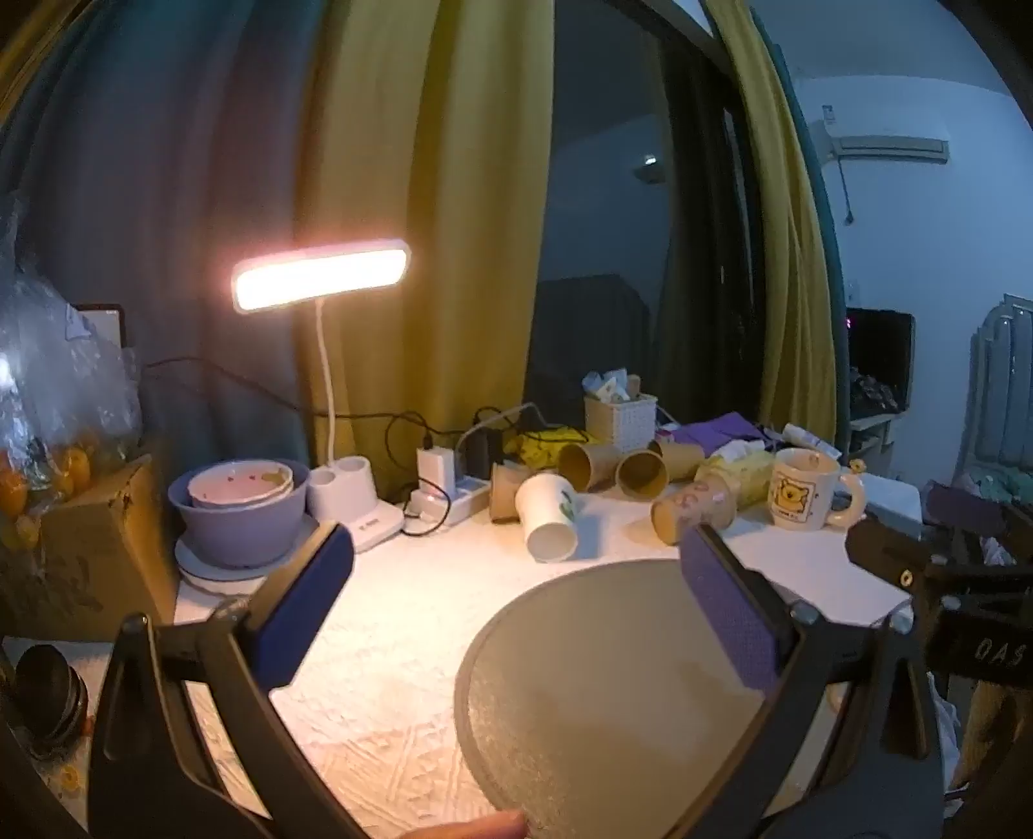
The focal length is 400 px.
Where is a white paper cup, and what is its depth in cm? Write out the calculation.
Location: (547, 499)
Edges: (520, 518), (575, 517)
Apparent size = sqrt((575 - 520)^2 + (518 - 517)^2) = 55 px
Actual size: about 5.7 cm
Distance from the camera = focal length * actual size / apparent size = 400 * 5.7 / 55 = 41.5 cm
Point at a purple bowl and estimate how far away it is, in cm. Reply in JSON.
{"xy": [245, 537], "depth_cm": 29.2}
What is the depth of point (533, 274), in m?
0.543
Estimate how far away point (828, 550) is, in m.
0.335
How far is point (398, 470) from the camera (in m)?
0.508
